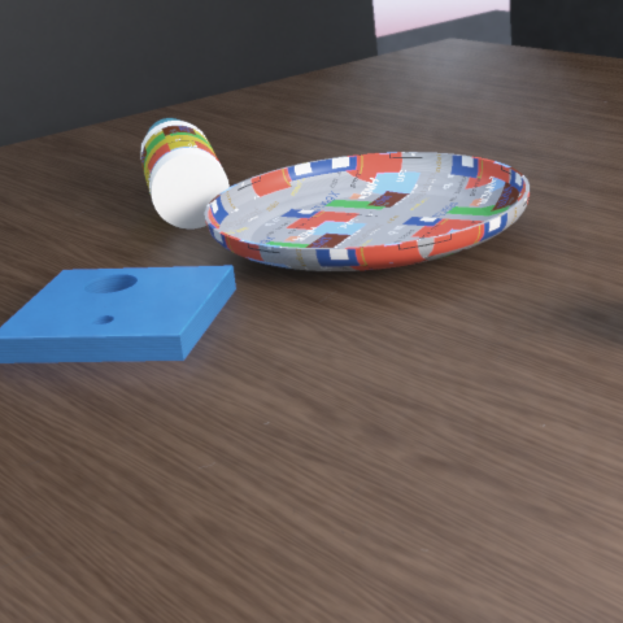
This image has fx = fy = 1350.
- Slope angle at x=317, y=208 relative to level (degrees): 1°
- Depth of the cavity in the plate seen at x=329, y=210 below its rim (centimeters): 2 cm
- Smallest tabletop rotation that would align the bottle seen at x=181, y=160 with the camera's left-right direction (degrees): 79°
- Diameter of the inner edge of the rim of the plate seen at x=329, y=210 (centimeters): 17 cm
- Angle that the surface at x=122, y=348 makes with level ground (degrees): 90°
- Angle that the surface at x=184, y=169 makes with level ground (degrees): 90°
